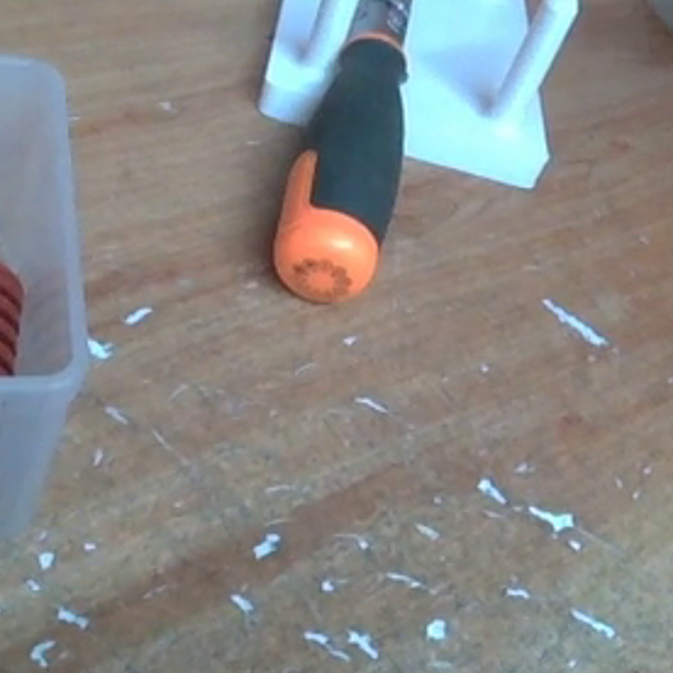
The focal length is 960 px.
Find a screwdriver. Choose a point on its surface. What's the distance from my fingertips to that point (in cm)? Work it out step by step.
Where the fingertips would meet: pixel (323, 658), depth ≈ 9.5 cm
Screwdriver: pixel (340, 196), depth ≈ 30.4 cm
Ahead = object depth - fingertip depth = 30.4 - 9.5 = 20.9 cm
Right of the fingertips ≈ 0.7 cm
Down from the fingertips ≈ -7.4 cm
Total distance = √(ahead² + right² + down²) = √(20.9² + 0.7² + (-7.4)²) = 22.2 cm
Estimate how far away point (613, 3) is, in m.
0.550
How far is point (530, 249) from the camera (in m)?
0.369
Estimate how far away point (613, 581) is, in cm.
27.3
